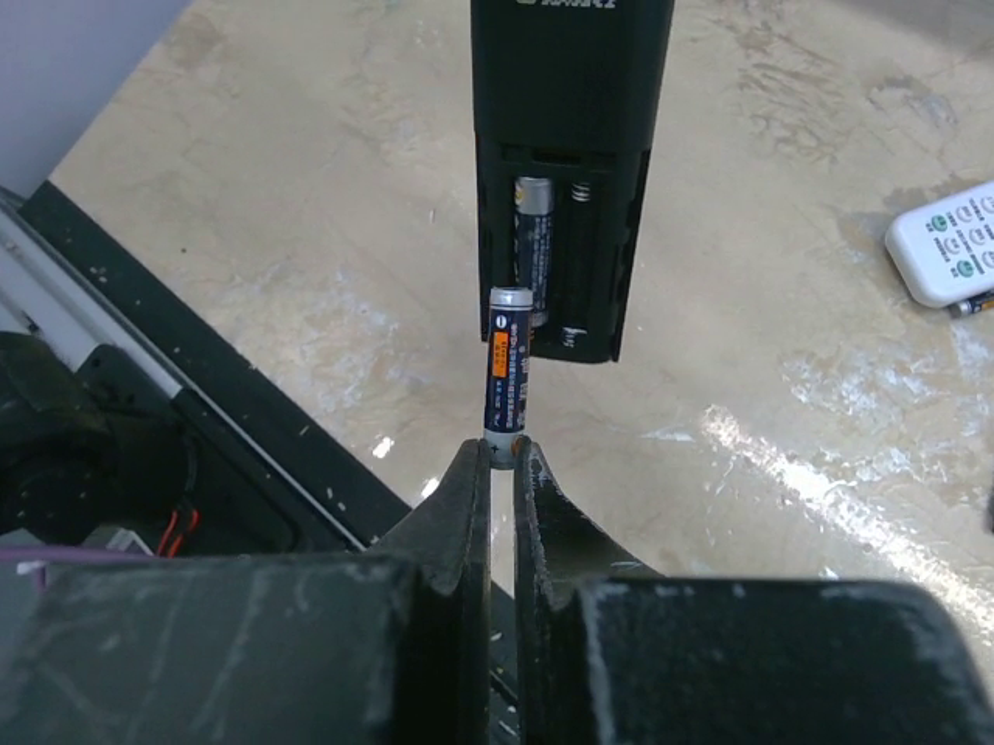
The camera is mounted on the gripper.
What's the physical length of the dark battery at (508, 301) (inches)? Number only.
1.6
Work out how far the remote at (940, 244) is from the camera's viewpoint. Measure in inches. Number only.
11.3
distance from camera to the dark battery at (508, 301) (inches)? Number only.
5.5
